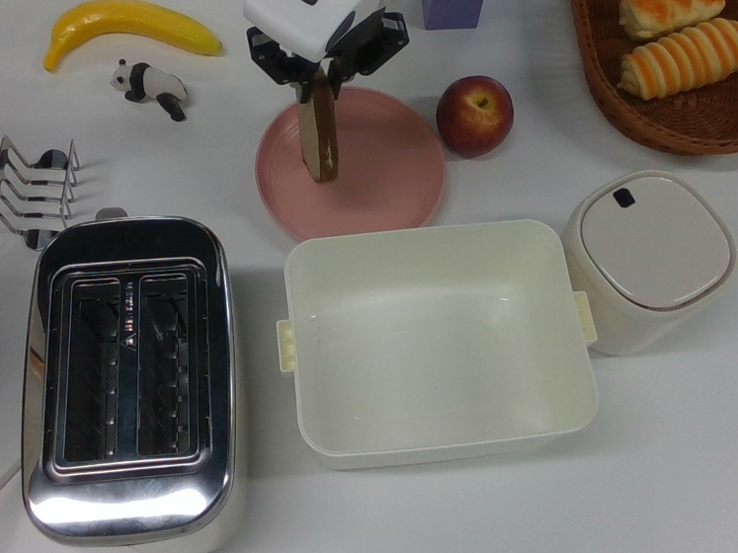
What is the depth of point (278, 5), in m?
0.584
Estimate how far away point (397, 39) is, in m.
0.723
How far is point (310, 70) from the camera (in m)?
0.734
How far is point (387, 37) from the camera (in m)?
0.732
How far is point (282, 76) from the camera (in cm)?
74.3
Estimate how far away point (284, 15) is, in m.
0.583
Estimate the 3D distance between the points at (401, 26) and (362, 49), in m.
0.049
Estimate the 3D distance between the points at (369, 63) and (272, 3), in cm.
18.3
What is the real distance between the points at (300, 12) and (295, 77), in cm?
17.7
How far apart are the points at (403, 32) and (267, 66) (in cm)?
11.6
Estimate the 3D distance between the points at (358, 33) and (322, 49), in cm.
7.7
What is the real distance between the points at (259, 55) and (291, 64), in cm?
5.2
